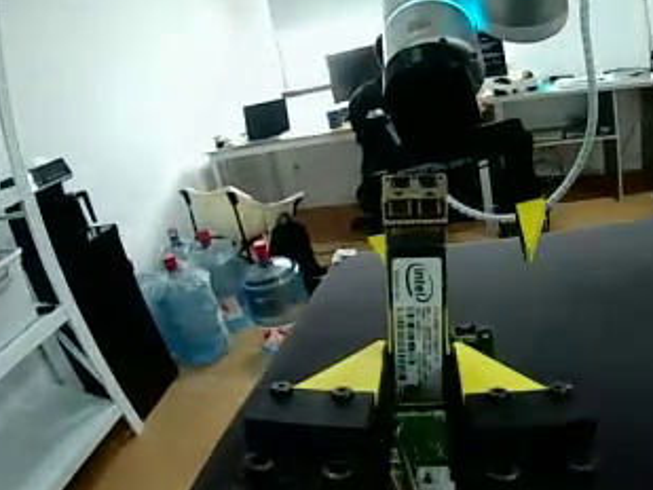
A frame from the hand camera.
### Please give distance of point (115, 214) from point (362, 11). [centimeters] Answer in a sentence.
The distance separating point (115, 214) and point (362, 11) is roughly 207 cm.

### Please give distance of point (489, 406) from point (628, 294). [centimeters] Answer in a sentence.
The distance separating point (489, 406) and point (628, 294) is roughly 52 cm.

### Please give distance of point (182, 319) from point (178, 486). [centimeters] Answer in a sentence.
The distance separating point (182, 319) and point (178, 486) is roughly 77 cm.

